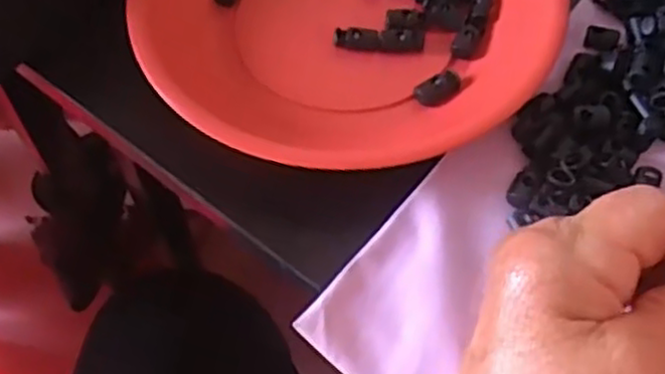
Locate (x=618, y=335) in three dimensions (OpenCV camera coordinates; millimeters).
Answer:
(76, 39, 201)

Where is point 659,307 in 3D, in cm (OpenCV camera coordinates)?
(9.5, 3.5, 22.0)

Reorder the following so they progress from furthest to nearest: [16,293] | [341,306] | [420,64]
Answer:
[16,293], [420,64], [341,306]

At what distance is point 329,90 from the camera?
345 mm

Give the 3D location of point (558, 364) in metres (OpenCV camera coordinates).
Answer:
(0.060, 0.047, 0.200)

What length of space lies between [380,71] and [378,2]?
43mm

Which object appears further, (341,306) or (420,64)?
(420,64)

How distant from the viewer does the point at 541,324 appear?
20.3cm

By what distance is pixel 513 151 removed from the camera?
32.3 centimetres

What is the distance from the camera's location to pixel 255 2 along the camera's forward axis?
375 millimetres

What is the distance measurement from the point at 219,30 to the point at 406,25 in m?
0.088

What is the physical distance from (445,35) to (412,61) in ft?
0.064

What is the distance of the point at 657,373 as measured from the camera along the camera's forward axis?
0.654 feet

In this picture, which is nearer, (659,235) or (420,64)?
(659,235)

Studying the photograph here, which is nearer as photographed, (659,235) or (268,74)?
(659,235)

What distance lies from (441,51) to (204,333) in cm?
31.1

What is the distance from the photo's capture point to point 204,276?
1.883 ft

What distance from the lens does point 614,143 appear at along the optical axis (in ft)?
1.050

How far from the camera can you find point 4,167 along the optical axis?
4.077ft

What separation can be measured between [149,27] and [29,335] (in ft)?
3.226

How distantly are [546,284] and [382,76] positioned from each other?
170 mm

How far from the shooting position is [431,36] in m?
0.356

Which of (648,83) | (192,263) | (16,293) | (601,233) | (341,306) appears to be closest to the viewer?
(601,233)
